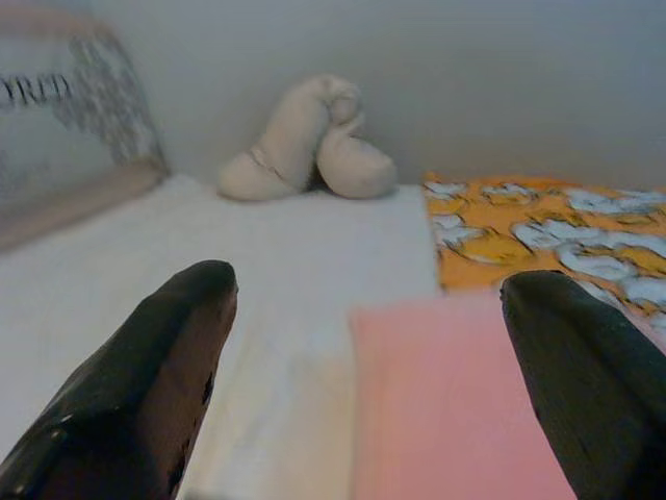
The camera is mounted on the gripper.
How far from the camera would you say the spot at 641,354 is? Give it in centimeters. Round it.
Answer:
6 centimeters
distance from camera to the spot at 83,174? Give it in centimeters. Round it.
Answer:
101 centimeters
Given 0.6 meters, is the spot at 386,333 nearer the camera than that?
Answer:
Yes
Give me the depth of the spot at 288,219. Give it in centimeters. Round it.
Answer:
91 centimeters
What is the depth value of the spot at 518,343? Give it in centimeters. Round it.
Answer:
10 centimeters
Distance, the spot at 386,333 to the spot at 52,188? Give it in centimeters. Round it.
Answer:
90 centimeters
